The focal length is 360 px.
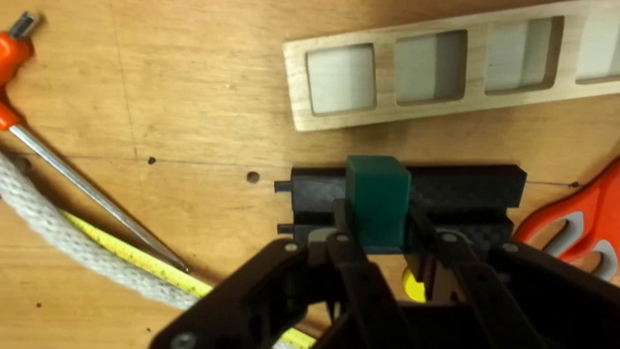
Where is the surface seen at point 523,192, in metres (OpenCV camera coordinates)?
(0.147, 0.011, 0.247)

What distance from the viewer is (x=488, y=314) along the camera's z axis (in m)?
0.083

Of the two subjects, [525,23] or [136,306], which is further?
[136,306]

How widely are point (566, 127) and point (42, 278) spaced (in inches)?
15.85

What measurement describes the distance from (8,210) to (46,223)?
0.182 feet

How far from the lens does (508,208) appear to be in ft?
0.831

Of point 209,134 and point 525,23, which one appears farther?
point 209,134

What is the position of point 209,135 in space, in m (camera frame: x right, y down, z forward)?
(-0.068, -0.027, 0.235)

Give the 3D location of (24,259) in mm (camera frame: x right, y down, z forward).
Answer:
(-226, 65, 281)

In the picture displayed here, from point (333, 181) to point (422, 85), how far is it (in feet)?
0.265

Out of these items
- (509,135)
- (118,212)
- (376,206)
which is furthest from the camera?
(118,212)

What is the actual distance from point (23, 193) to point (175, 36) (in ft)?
0.468

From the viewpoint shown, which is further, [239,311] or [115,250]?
[115,250]

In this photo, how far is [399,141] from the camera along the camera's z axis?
234mm

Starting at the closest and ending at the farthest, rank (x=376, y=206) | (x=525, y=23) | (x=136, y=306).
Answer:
(x=376, y=206) → (x=525, y=23) → (x=136, y=306)

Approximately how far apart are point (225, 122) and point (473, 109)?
0.154 metres

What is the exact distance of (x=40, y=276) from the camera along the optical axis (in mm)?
287

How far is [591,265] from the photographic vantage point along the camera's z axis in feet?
0.890

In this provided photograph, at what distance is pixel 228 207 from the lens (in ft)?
0.844

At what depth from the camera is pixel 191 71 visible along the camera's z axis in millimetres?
218

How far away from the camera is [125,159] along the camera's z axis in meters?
0.243

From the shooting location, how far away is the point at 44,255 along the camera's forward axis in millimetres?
279

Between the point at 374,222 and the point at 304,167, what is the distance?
9.7 centimetres
